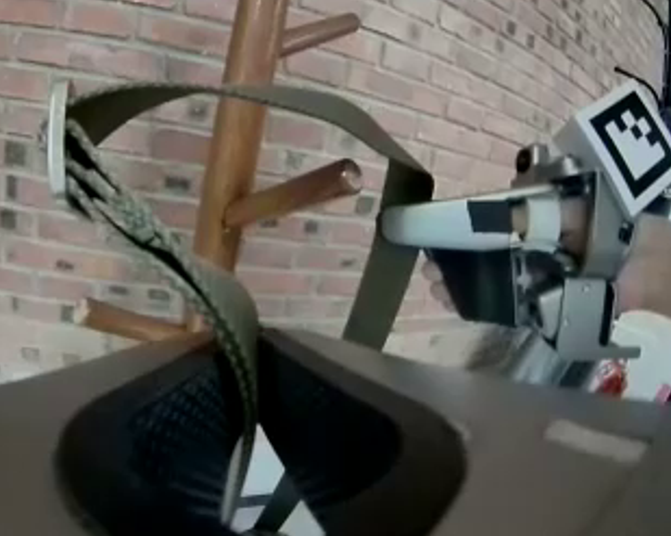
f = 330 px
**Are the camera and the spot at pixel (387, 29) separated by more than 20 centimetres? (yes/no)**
Yes

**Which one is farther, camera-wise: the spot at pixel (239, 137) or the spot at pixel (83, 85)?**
The spot at pixel (83, 85)

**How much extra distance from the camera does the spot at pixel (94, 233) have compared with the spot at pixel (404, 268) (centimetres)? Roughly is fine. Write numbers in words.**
Twenty-one centimetres

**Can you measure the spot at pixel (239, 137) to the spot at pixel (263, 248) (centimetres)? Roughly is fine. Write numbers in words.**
Forty-four centimetres

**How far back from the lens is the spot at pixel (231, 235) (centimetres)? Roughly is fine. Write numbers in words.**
Twenty centimetres

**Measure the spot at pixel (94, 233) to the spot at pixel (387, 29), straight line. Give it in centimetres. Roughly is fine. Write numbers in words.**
Sixty-four centimetres

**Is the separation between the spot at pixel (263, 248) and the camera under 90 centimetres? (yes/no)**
Yes

